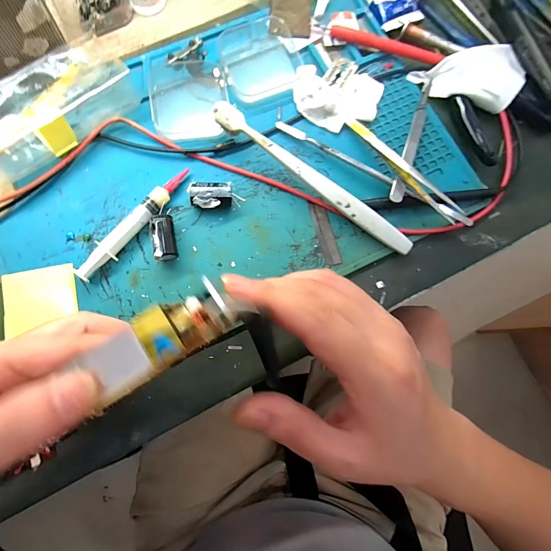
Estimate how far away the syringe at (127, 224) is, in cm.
24.7
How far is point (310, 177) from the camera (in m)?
0.242
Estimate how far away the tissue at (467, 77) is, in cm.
27.5
